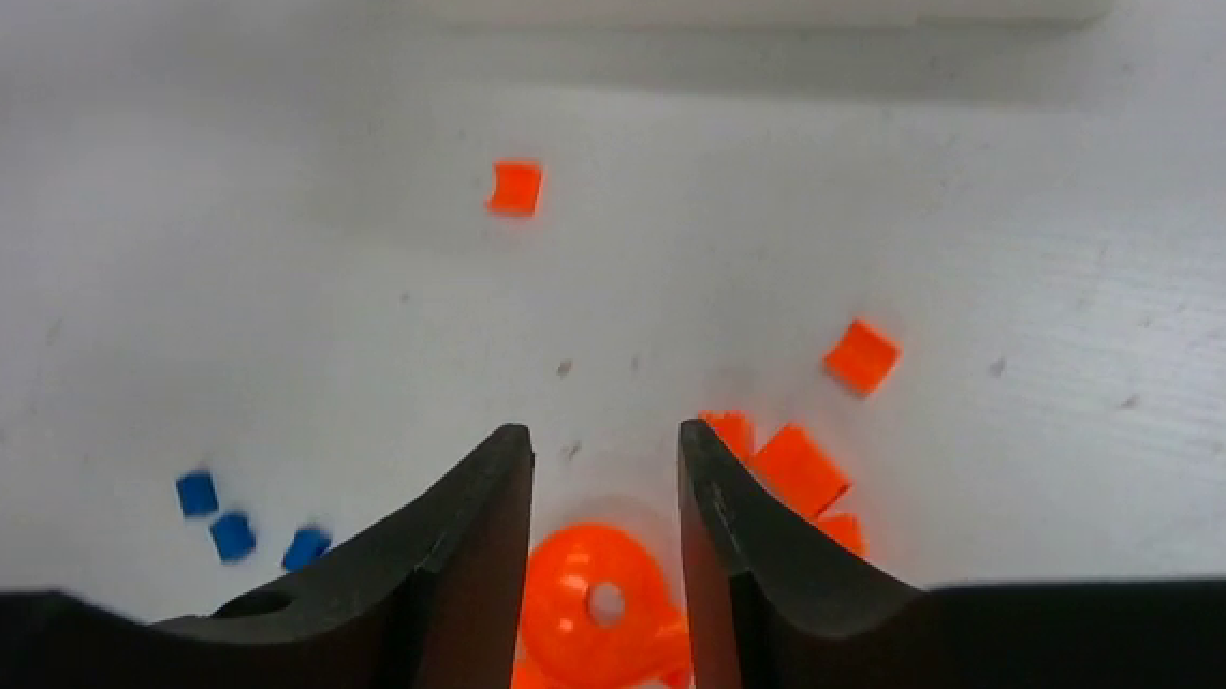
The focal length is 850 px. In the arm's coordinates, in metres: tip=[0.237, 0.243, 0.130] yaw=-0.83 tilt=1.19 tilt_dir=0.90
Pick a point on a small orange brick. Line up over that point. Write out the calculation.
Small orange brick: pixel (793, 464)
Where the gripper would land: (756, 491)
Error right in the image: about 0.015 m
Error up in the image: about 0.006 m
Image right, in the arm's axes = (cos(yaw), sin(yaw)) = (cos(-0.83), sin(-0.83)) = (0.675, -0.738)
Image up, in the arm's axes = (-sin(yaw), cos(yaw)) = (0.738, 0.675)
Move = error right * image right + error up * image up = 0.015 * (0.675, -0.738) + 0.006 * (0.738, 0.675) = (0.015, -0.007) m
Target = tip + move = (0.237, 0.243) + (0.015, -0.007) = (0.252, 0.236) m
Length of the move = sqrt(0.015^2 + (-0.007)^2) = 0.017 m
Lined up to begin with (within 0.02 m)? 0.017 < 0.02, so yes
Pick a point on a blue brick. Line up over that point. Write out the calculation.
Blue brick: pixel (230, 533)
Where the gripper would land: (756, 491)
Error right in the image: about -0.193 m
Error up in the image: about -0.008 m
Image right, in the arm's axes = (cos(yaw), sin(yaw)) = (cos(-0.83), sin(-0.83)) = (0.675, -0.738)
Image up, in the arm's axes = (-sin(yaw), cos(yaw)) = (0.738, 0.675)
Move = error right * image right + error up * image up = -0.193 * (0.675, -0.738) + (-0.008) * (0.738, 0.675) = (-0.136, 0.137) m
Target = tip + move = (0.237, 0.243) + (-0.136, 0.137) = (0.101, 0.380) m
Length of the move = sqrt((-0.136)^2 + 0.137^2) = 0.193 m
Lined up to begin with (within 0.02 m)? 0.193 >= 0.02, so no
